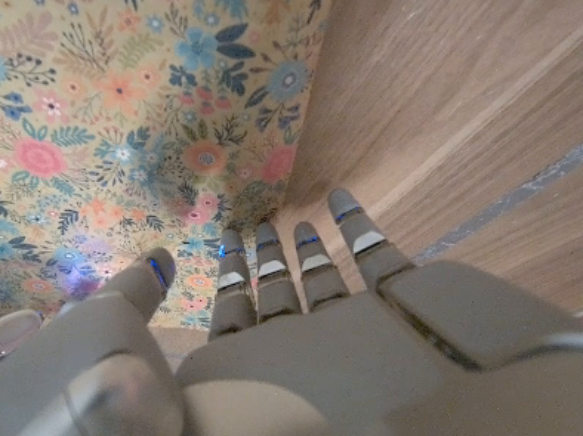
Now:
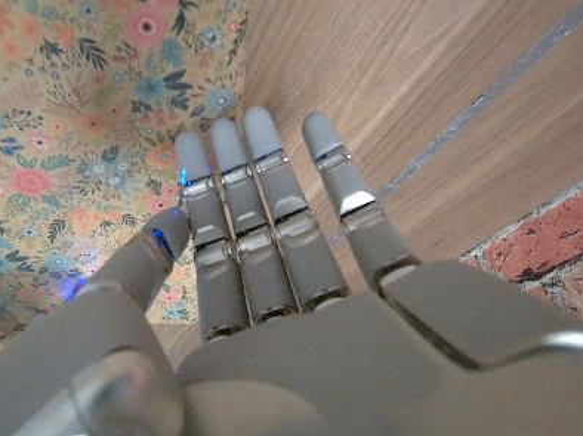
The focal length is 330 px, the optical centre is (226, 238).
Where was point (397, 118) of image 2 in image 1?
[565, 81]
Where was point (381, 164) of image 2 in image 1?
[519, 156]
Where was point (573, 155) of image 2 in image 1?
out of view
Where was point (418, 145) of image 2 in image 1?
out of view
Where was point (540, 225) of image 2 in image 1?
out of view
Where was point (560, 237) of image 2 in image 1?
out of view
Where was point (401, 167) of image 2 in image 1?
[551, 164]
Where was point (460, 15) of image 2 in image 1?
out of view
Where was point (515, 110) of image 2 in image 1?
out of view
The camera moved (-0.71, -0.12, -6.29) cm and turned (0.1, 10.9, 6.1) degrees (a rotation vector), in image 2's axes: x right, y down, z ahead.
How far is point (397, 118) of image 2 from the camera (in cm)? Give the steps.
Match in image 1: (565, 81)
Lens distortion: small, but non-square pixels can throw off triangulation
Estimated depth ≈ 24.8 cm
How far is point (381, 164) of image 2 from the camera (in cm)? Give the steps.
Match in image 1: (519, 156)
Lens distortion: small, but non-square pixels can throw off triangulation
Estimated depth ≈ 28.5 cm
